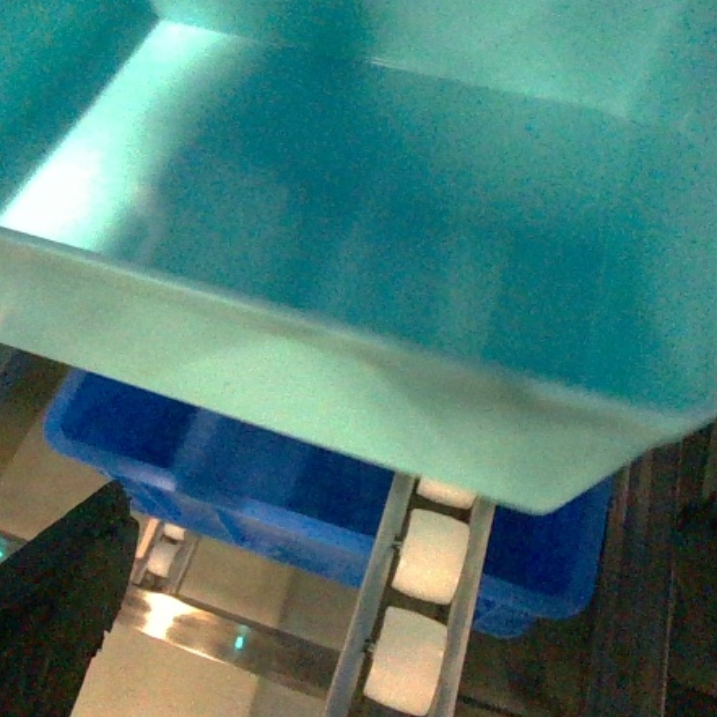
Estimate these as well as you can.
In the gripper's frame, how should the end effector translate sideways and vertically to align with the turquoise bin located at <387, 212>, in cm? Right by 0.6 centimeters, then down by 2.6 centimeters.
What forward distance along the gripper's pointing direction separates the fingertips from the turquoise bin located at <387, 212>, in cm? 22.6 centimeters.
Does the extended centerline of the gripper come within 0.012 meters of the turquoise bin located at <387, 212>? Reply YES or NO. NO.
